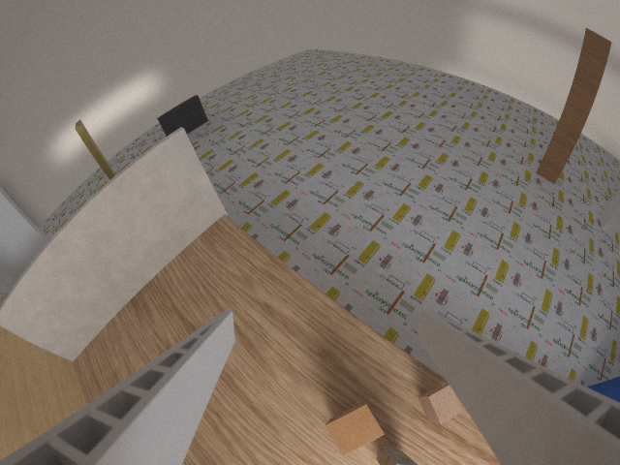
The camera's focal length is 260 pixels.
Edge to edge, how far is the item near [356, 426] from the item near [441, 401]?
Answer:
11 cm
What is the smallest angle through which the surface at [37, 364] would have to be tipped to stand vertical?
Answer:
0 deg
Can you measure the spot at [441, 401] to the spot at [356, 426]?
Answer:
19 cm
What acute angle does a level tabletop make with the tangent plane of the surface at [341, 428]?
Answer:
0 deg
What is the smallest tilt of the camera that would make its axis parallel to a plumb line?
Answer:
38 deg
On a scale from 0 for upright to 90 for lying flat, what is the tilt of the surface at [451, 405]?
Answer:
90 deg
